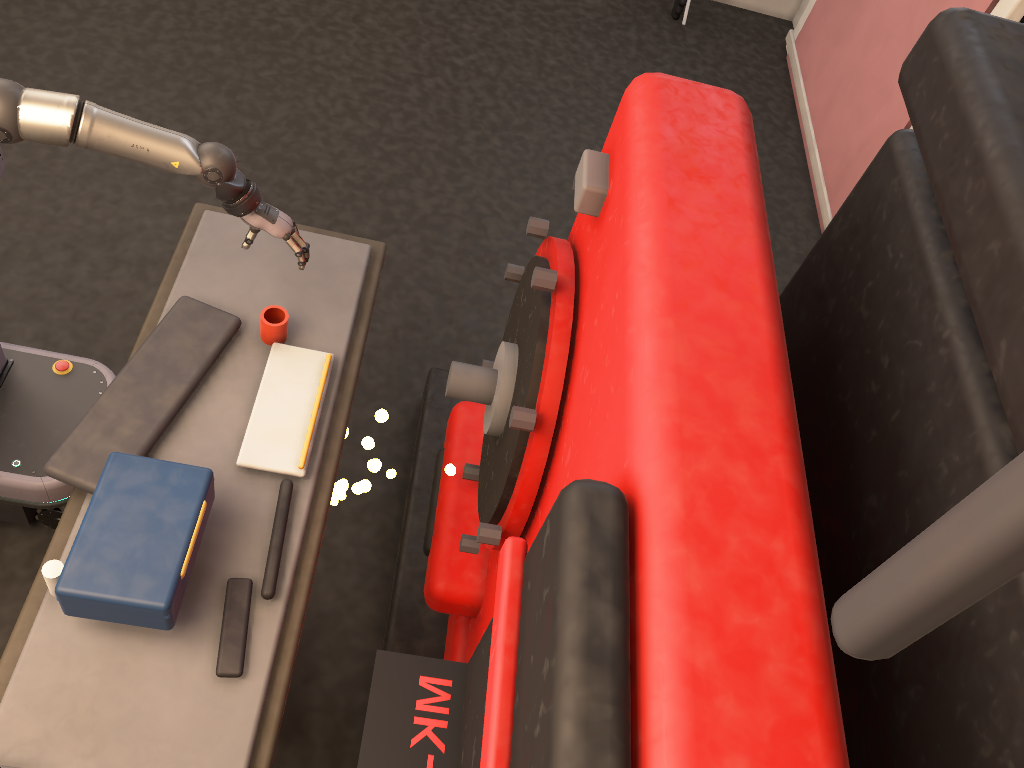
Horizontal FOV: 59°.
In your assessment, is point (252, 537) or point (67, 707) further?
point (252, 537)

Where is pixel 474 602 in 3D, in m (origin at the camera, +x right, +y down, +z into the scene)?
(-0.078, 0.455, 1.892)

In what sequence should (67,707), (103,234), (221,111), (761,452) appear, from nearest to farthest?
(761,452)
(67,707)
(103,234)
(221,111)

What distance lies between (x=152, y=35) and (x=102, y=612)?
116.72 inches

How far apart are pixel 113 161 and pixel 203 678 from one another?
7.663 ft

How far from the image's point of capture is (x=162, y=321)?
1700 millimetres

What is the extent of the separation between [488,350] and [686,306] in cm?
189.9

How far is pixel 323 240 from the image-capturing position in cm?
194.9

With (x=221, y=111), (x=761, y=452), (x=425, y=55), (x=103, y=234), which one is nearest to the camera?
(x=761, y=452)

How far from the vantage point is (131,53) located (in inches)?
137.60

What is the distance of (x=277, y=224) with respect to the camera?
1.51 m

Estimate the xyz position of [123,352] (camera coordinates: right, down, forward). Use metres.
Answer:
(-1.154, -0.094, 2.700)

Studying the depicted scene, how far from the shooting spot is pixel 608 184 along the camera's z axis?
56.98 inches

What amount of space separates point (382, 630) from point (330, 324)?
94.8cm

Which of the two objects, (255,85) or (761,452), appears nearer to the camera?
(761,452)

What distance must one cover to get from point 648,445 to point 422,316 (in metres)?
2.09

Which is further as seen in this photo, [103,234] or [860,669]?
[103,234]

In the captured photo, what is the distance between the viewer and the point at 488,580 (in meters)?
1.88

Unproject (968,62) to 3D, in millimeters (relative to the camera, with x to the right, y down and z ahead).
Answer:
(622, -438, 1238)

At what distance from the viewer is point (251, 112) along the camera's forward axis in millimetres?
3451

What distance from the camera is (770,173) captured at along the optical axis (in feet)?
13.05

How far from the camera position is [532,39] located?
417.8 cm

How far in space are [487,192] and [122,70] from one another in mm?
1447
